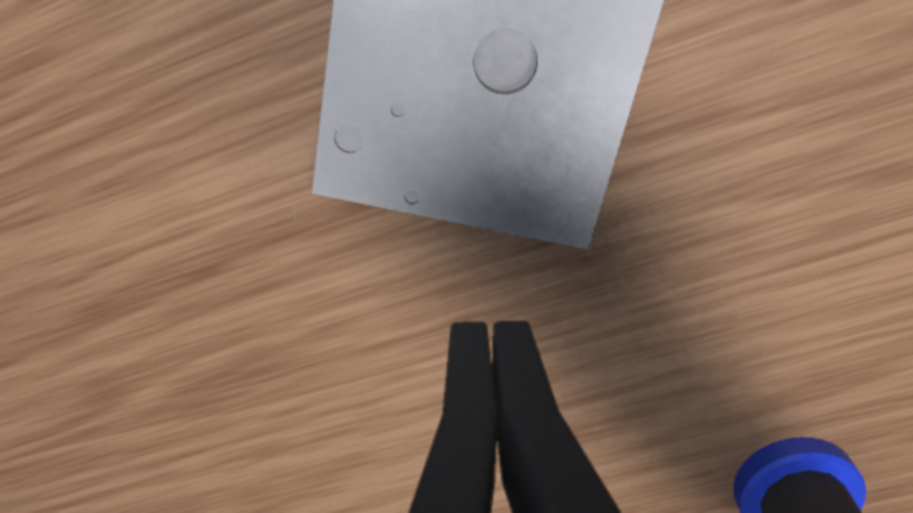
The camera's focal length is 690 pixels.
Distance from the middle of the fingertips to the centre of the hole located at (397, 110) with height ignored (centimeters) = 6
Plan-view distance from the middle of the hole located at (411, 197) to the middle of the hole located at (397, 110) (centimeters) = 6
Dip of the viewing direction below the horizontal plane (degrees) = 65
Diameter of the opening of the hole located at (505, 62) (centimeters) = 4
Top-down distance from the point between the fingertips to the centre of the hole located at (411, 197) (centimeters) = 8
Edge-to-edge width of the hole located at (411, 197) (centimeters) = 1
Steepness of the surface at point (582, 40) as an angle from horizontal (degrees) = 0
